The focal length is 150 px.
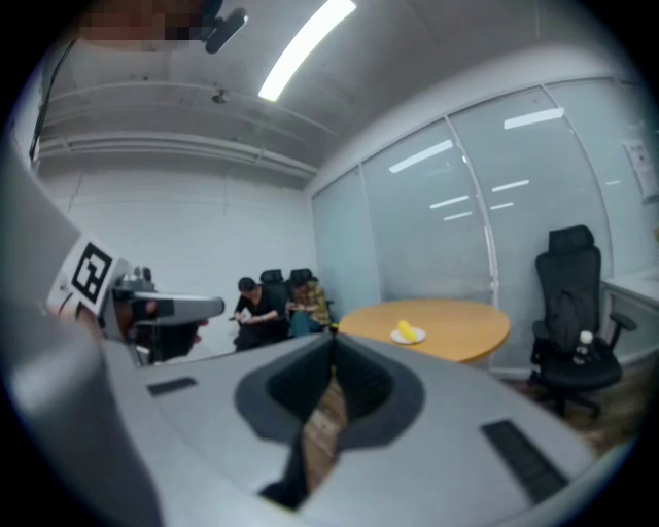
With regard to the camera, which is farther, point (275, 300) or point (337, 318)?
point (337, 318)

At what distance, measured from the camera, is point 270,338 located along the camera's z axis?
53.50 inches

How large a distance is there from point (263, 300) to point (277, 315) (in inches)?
9.11

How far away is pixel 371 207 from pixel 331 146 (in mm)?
1378

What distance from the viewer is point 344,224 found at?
2004 millimetres

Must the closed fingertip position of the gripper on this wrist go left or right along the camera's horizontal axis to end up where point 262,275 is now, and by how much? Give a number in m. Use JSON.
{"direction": "left", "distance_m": 0.906}

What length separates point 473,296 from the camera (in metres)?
0.937

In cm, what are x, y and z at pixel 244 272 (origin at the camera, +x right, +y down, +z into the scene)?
(-118.4, 18.9, 192.9)

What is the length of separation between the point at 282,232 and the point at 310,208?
651mm

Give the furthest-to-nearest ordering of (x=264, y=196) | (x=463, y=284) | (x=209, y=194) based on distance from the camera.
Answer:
(x=264, y=196) > (x=209, y=194) > (x=463, y=284)

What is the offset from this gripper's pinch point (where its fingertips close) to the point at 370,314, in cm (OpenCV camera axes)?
(27.6, 34.5, 93.7)

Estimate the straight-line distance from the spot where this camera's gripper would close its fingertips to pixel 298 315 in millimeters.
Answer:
1748

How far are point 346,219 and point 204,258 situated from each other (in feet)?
6.272

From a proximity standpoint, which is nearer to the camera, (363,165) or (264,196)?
(363,165)

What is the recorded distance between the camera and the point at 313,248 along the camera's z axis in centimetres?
256.0

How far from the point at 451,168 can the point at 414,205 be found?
0.466m

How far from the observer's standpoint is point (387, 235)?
1535mm

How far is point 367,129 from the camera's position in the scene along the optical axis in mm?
1634

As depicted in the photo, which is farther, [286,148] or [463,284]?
[286,148]

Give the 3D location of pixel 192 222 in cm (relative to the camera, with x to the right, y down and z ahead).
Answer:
(-183.6, -46.6, 159.8)

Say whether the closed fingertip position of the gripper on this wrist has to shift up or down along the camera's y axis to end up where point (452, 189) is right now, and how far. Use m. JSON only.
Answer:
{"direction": "up", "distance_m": 0.617}

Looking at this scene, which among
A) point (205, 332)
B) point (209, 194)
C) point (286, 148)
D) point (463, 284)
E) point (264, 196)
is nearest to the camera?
point (463, 284)

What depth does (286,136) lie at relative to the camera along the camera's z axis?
2.391m

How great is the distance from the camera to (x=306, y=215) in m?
2.649

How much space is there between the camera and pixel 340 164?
2.026 metres

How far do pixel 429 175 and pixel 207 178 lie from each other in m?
2.817

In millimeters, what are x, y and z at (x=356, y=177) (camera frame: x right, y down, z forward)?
(311, -1020, 1813)
